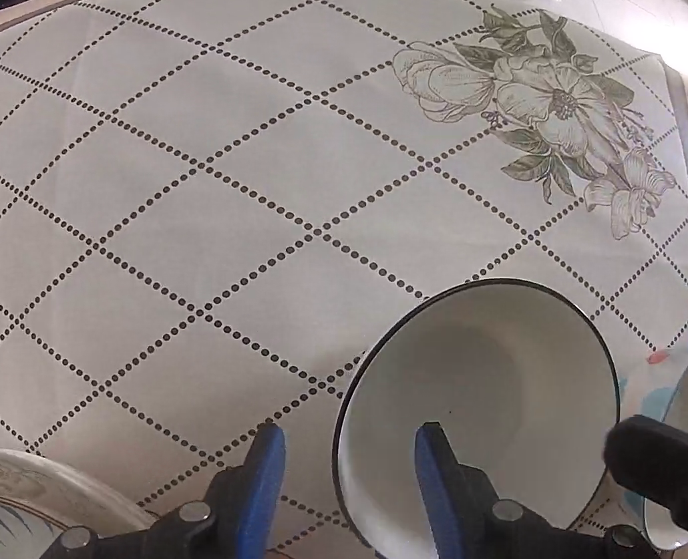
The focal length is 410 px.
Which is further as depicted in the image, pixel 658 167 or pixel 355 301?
pixel 658 167

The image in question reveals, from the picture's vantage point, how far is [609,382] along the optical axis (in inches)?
5.05

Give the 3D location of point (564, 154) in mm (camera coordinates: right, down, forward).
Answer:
(120, -72, 195)

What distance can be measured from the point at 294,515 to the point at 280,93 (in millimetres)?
200

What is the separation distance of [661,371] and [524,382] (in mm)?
71

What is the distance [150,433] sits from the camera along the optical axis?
0.16 meters

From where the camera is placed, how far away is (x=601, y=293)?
19.3 centimetres

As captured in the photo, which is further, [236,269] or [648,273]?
[648,273]

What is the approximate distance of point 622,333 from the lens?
0.634 ft

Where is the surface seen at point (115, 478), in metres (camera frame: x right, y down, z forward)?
(-0.113, 0.094, 0.159)

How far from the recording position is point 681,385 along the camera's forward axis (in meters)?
0.13

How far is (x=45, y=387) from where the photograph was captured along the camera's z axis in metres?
0.16

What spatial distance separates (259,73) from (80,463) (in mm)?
211

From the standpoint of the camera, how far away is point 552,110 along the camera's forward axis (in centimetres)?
19.6

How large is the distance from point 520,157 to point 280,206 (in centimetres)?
12.3

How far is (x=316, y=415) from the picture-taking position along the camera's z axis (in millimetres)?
173

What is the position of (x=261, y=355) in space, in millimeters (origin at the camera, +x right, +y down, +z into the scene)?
(-36, 33, 172)

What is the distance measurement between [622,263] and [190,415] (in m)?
0.24

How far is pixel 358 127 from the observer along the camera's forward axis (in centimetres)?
18.3

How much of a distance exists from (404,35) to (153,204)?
0.501 ft

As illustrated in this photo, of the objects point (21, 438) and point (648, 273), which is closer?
point (21, 438)
